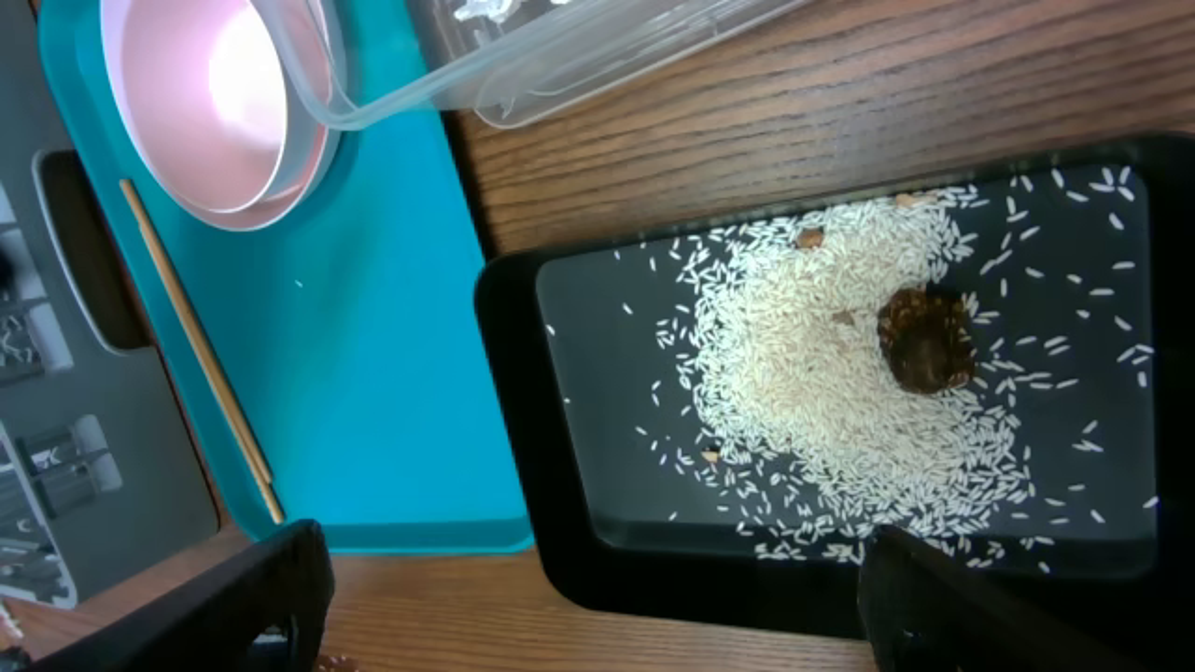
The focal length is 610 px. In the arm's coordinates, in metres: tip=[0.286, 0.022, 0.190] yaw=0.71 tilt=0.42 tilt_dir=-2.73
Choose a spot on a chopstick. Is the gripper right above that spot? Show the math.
Chopstick: pixel (200, 346)
Going straight down, the gripper lands at: (768, 291)
Error right in the image ~ -0.396 m
Error up in the image ~ -0.082 m
Image right, in the arm's axes = (cos(yaw), sin(yaw)) = (cos(0.71), sin(0.71)) = (0.758, 0.652)
Image up, in the arm's axes = (-sin(yaw), cos(yaw)) = (-0.652, 0.758)
Move = error right * image right + error up * image up = -0.396 * (0.758, 0.652) + (-0.082) * (-0.652, 0.758) = (-0.247, -0.320) m
Goal = tip + move = (0.286, 0.022) + (-0.247, -0.320) = (0.039, -0.298) m
Length of the move = sqrt((-0.247)**2 + (-0.320)**2) = 0.404 m
Lined up (within 0.02 m)? 0.404 >= 0.02, so no
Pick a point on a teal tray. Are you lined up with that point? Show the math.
Teal tray: pixel (350, 353)
Going straight down, the gripper lands at: (768, 291)
Error right in the image ~ -0.254 m
Error up in the image ~ -0.068 m
Image right, in the arm's axes = (cos(yaw), sin(yaw)) = (cos(0.71), sin(0.71)) = (0.758, 0.652)
Image up, in the arm's axes = (-sin(yaw), cos(yaw)) = (-0.652, 0.758)
Move = error right * image right + error up * image up = -0.254 * (0.758, 0.652) + (-0.068) * (-0.652, 0.758) = (-0.148, -0.217) m
Goal = tip + move = (0.286, 0.022) + (-0.148, -0.217) = (0.138, -0.195) m
Length of the move = sqrt((-0.148)**2 + (-0.217)**2) = 0.263 m
Lined up (within 0.02 m)? 0.263 >= 0.02, so no
